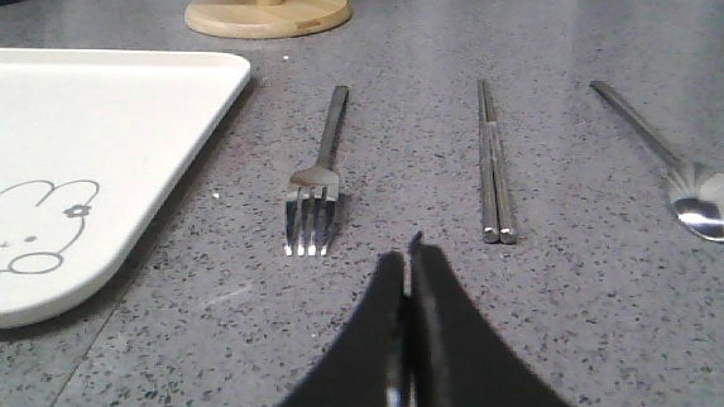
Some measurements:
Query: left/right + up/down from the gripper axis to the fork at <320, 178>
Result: left by 0.042 m, down by 0.056 m
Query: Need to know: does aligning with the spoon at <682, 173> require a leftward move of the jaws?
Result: no
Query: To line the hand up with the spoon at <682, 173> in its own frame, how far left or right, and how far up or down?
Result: right by 0.137 m, down by 0.061 m
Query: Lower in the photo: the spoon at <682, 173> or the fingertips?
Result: the fingertips
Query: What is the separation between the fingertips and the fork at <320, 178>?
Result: 0.184 m
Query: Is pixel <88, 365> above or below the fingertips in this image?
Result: below
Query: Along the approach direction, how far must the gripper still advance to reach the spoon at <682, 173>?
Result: 0.188 m
